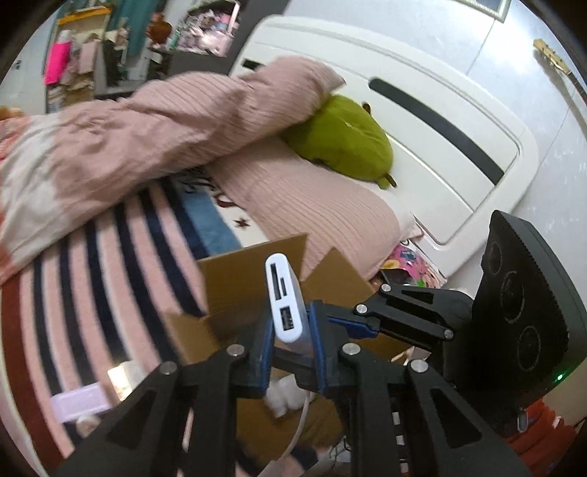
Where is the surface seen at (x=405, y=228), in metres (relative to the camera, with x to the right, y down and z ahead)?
(0.316, -0.054, 0.571)

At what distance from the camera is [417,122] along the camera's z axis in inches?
21.25

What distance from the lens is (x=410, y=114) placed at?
0.545m

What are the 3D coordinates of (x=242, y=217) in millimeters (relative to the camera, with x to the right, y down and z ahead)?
(-110, -67, 485)

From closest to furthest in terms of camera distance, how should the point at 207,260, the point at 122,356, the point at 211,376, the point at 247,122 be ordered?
the point at 211,376 < the point at 207,260 < the point at 122,356 < the point at 247,122

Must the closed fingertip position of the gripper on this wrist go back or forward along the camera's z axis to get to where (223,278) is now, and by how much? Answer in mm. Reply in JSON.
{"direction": "forward", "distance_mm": 72}

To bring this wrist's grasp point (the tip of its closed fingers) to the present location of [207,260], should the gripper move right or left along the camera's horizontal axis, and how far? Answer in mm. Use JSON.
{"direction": "left", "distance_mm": 72}

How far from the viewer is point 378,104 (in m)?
0.601

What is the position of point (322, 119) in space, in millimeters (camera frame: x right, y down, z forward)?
(81, -349, 539)

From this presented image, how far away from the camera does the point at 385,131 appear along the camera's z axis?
618mm

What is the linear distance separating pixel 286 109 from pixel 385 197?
33.9cm

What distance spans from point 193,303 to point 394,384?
1.057 feet

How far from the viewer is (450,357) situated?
9.5cm

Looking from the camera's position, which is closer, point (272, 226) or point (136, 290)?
point (136, 290)

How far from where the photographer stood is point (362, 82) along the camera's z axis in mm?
608

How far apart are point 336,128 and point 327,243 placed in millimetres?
338

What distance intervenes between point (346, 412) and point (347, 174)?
0.601 metres

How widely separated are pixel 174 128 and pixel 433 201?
69.7cm

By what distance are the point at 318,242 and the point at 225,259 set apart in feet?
0.808

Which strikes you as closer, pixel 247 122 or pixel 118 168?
pixel 118 168

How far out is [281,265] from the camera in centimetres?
11.7

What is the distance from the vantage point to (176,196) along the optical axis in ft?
1.502

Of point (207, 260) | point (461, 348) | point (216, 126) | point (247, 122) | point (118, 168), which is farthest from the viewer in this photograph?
point (247, 122)

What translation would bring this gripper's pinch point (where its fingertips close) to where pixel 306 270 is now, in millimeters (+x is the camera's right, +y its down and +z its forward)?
(26, 7, 284)

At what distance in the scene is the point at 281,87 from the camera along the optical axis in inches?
16.38

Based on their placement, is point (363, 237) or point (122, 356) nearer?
point (122, 356)

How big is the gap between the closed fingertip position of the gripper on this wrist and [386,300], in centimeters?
6.4
